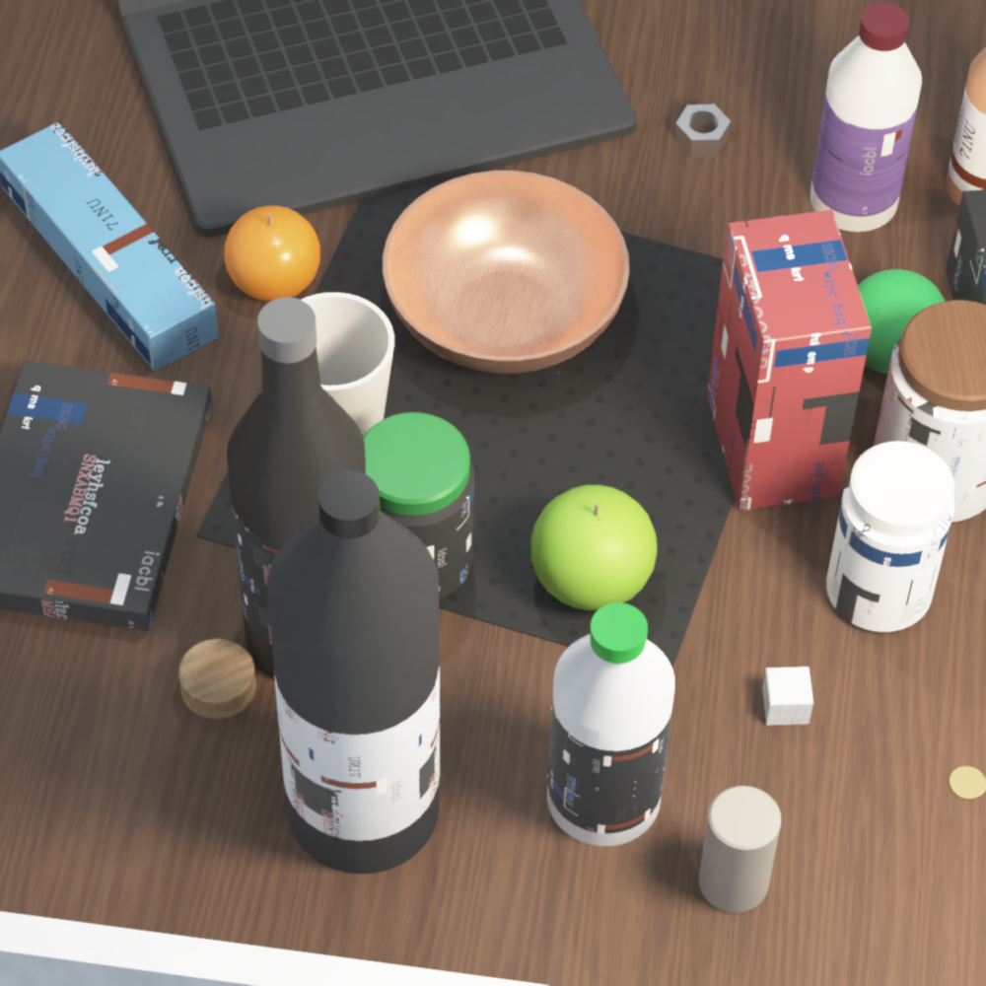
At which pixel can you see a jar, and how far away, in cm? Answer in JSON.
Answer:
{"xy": [426, 487], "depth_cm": 167.7}

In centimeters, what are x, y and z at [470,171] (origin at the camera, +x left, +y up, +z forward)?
(1.5, 21.6, 195.8)

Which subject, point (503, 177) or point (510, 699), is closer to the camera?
point (510, 699)

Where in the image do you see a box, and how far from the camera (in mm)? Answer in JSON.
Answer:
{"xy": [107, 246], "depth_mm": 1874}

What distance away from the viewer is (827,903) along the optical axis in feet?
5.409

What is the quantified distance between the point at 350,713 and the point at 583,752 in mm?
149

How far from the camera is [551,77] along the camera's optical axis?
1.998 meters

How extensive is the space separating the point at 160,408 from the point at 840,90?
0.475 meters

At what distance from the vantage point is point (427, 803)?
1.631 metres

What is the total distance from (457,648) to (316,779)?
0.629 feet

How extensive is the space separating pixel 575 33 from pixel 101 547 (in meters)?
0.530

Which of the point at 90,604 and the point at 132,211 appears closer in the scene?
the point at 90,604

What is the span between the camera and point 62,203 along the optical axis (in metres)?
1.895

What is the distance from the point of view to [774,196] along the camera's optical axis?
195.4 centimetres

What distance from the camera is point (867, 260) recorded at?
192.3cm

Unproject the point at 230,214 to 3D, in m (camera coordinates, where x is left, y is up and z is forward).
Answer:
(0.174, 0.184, 1.923)

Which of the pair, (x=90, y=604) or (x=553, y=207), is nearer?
(x=90, y=604)

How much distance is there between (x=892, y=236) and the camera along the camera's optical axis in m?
1.936

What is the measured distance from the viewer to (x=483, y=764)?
1.698 metres
